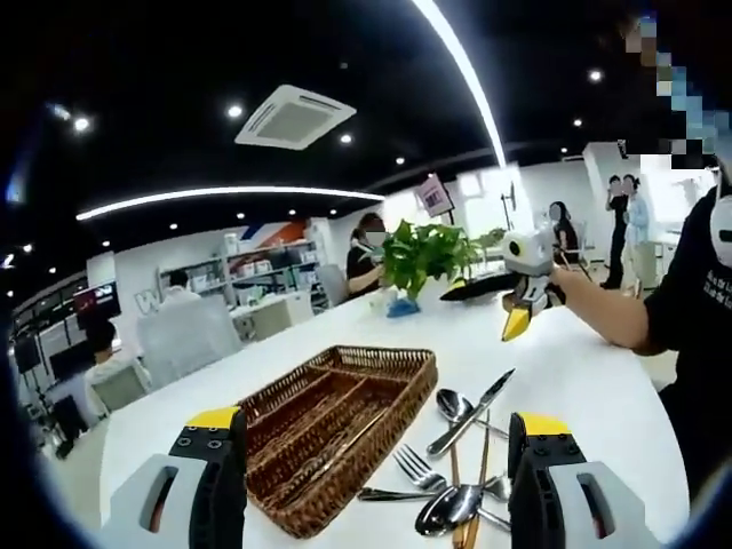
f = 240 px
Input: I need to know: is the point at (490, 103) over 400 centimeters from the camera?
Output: nope
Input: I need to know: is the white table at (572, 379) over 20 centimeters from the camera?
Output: yep
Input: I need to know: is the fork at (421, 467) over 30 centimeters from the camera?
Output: nope
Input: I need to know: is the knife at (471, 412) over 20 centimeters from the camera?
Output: yep
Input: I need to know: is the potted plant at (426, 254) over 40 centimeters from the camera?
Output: yep
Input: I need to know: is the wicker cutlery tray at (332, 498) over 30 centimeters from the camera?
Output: nope
